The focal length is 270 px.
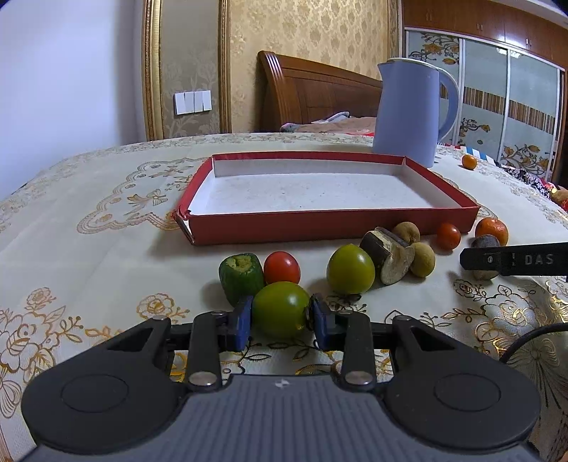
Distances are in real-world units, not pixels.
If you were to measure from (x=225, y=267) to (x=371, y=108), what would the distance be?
7.759 feet

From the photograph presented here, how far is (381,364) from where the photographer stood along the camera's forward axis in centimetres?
12.9

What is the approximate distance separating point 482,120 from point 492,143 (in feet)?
1.077

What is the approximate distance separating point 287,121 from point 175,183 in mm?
1038

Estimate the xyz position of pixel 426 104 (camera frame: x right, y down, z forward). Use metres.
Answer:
(0.298, -0.270, 0.439)

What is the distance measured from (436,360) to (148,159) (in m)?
0.581

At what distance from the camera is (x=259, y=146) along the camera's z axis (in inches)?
22.27

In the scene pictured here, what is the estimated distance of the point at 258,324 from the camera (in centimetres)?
13.7

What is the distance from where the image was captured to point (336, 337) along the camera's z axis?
9.6 cm

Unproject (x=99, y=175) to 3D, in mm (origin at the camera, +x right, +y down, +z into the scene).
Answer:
(-358, -119, 424)

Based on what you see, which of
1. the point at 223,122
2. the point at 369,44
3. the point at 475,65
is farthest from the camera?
the point at 475,65

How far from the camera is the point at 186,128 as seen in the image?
0.971 meters

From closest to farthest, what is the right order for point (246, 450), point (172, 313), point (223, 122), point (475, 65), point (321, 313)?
point (246, 450) → point (321, 313) → point (172, 313) → point (223, 122) → point (475, 65)

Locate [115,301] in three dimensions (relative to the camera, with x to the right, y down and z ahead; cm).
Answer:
(-12.1, 4.7, 16.2)

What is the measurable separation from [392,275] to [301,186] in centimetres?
20.0

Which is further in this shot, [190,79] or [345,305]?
[190,79]

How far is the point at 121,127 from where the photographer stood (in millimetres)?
829

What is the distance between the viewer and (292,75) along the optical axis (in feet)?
4.163

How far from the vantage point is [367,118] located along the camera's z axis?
1.728 meters

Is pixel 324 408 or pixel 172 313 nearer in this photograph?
pixel 324 408

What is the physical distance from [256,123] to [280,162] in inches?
40.76

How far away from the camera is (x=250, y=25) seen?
1015 mm
